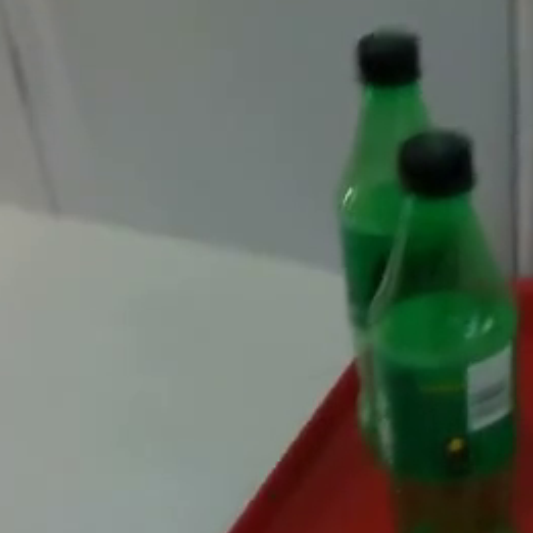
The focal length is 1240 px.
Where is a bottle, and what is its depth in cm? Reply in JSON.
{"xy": [444, 315], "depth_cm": 50.4}
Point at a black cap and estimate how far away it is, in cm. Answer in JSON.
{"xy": [438, 154], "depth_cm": 47.8}
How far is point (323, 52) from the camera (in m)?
0.802
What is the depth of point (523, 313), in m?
0.794
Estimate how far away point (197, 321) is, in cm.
85.6
